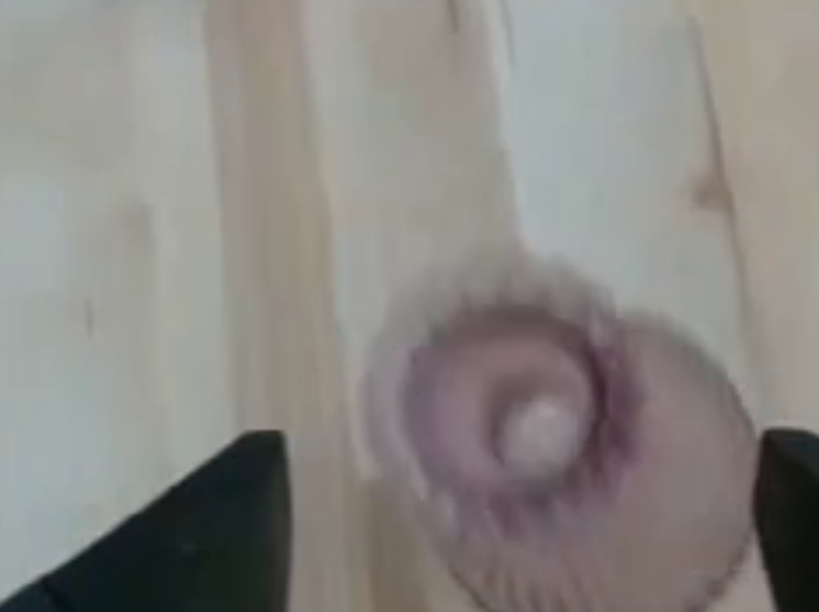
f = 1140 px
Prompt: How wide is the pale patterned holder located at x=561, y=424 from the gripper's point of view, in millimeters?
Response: 89

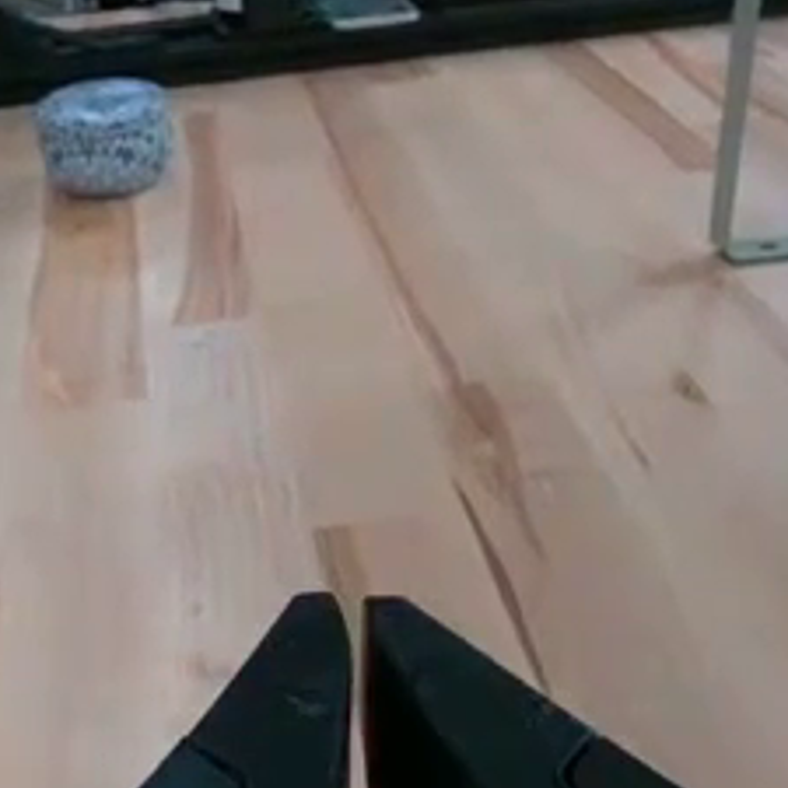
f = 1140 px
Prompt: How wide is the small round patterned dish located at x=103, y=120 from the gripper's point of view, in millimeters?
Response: 58

